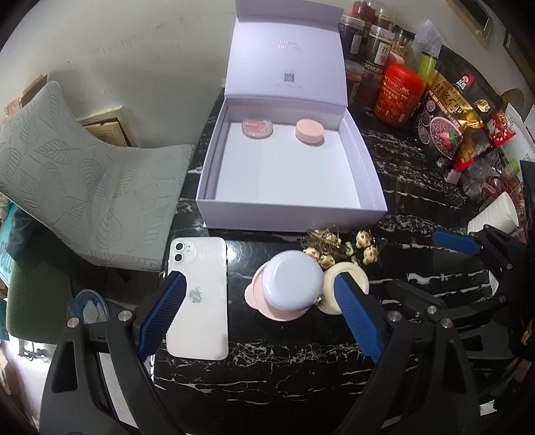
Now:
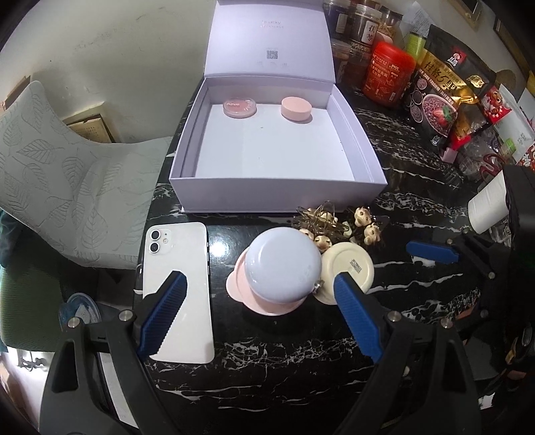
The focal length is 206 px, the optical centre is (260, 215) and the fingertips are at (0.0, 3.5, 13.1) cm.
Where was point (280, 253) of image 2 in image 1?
[291, 271]
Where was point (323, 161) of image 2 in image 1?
[332, 186]
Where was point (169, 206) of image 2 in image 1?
[191, 220]
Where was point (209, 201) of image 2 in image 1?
[229, 220]
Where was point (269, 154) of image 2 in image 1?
[283, 176]
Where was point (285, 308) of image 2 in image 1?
[292, 315]
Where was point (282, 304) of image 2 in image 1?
[290, 312]
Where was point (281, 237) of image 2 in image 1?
[292, 260]
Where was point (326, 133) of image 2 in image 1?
[336, 156]
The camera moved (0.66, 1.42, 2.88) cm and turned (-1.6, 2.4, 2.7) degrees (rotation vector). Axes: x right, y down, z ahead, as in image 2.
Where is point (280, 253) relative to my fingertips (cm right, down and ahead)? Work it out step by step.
In image 1: (291, 271)
Lens distortion: too large to triangulate
Estimated depth: about 11.8 cm
Right of the camera = (x - centre x) * depth / focal length = (280 - 260) * 11.8 / 206 = 1.1 cm
Down from the camera = (y - centre y) * depth / focal length = (253 - 215) * 11.8 / 206 = 2.2 cm
From the fingertips = (right, down, depth) - fingertips = (1.1, 2.2, 11.8) - (0.0, 3.5, 13.1) = (1.1, -1.3, -1.3) cm
Would closing now pinch that exact spot? maybe
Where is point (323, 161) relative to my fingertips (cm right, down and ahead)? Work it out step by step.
In image 1: (332, 186)
Lens distortion: too large to triangulate
Estimated depth: about 25.4 cm
Right of the camera: about 8.3 cm
Down from the camera: about -7.0 cm
From the fingertips = (right, down, depth) - fingertips = (8.3, -7.0, 25.4) - (0.0, 3.5, 13.1) = (8.3, -10.5, 12.3) cm
Would closing now pinch that exact spot? no
